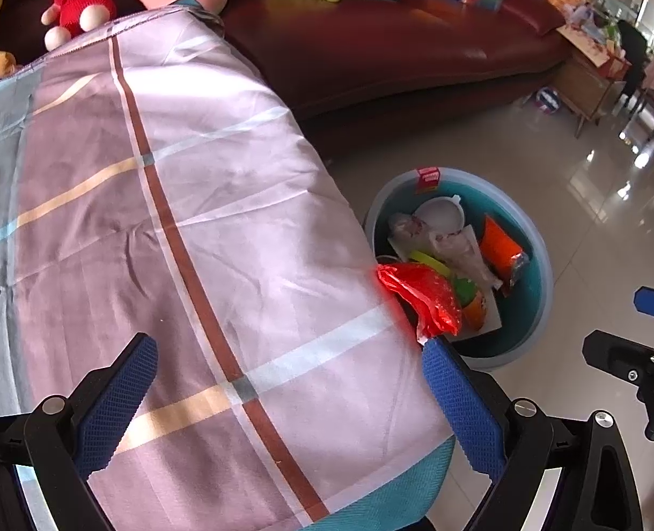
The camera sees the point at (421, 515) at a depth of 161 mm.
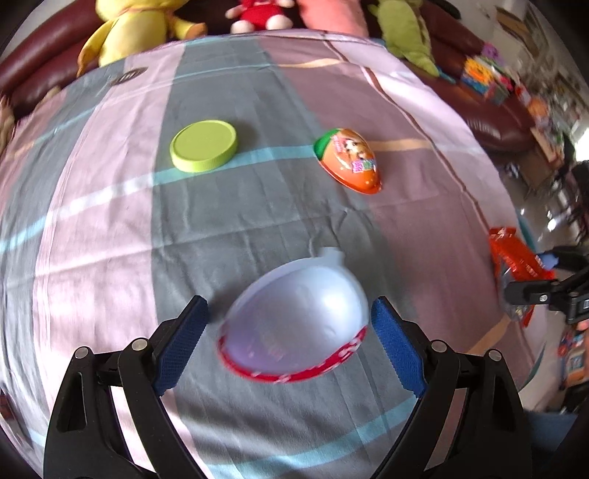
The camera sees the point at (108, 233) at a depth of 128 mm.
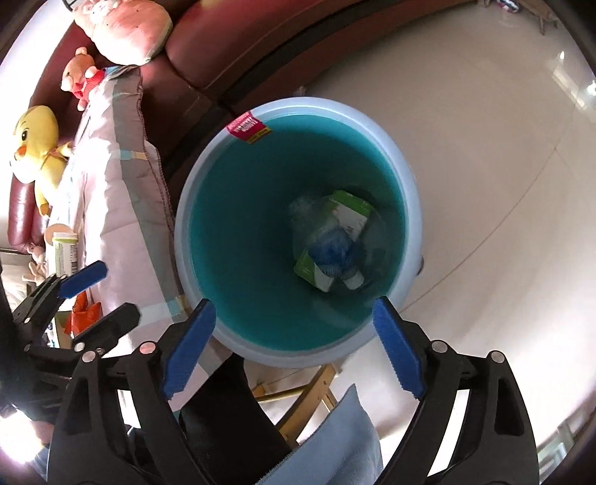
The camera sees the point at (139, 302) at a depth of 172 mm.
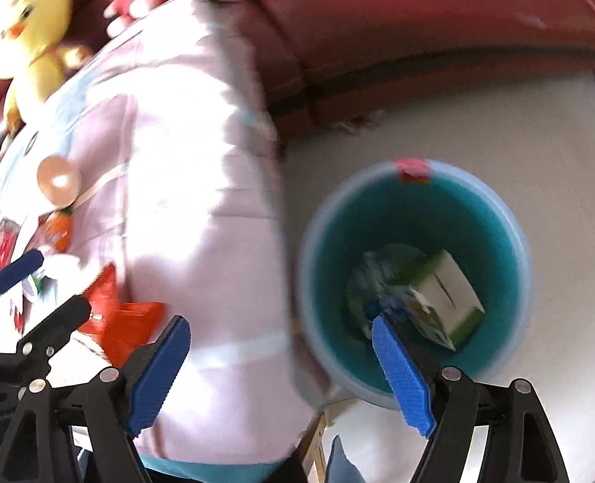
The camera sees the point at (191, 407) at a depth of 174 mm.
